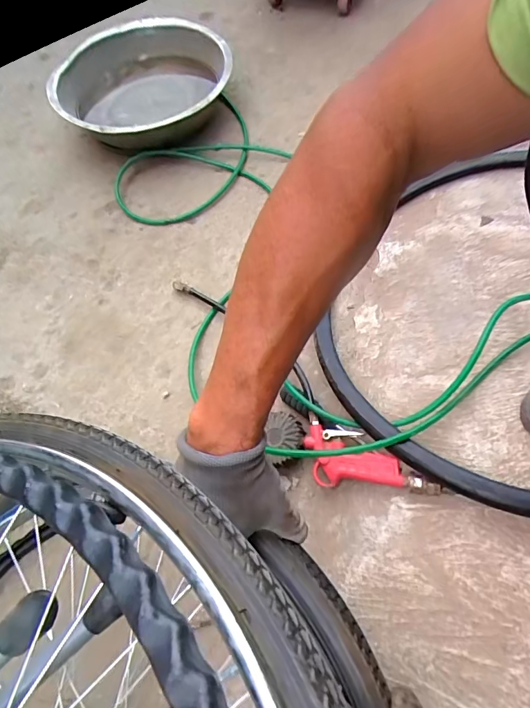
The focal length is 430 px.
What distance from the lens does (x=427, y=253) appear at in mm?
682

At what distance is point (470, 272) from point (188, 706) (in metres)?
0.62

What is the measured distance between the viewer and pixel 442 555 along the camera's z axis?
0.45m

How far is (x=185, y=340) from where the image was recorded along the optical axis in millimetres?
688

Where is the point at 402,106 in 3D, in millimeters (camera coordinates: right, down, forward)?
(70, -127, 218)

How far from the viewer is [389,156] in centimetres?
23.4

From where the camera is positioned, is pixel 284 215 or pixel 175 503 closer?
pixel 175 503

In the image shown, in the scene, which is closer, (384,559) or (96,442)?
(96,442)

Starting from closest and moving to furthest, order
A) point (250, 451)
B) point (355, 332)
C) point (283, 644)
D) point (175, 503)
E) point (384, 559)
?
point (283, 644) < point (175, 503) < point (250, 451) < point (384, 559) < point (355, 332)

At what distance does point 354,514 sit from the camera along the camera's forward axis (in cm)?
50.9

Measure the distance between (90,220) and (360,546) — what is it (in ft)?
2.38

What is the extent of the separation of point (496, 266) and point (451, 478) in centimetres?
33.5

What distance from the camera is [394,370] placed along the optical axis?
0.59m

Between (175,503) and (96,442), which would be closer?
(175,503)

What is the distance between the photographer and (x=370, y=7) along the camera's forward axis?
117.0 centimetres

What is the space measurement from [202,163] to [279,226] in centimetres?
67.7

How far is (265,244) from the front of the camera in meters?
0.27

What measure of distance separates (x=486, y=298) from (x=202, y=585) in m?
0.55

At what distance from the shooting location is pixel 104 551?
20.8cm

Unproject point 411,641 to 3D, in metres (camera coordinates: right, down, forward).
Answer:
(0.146, 0.286, 0.426)

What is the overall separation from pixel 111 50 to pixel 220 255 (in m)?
0.62

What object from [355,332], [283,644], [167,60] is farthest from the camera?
[167,60]

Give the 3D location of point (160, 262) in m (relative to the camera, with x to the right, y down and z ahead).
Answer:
(-0.185, -0.160, 0.750)
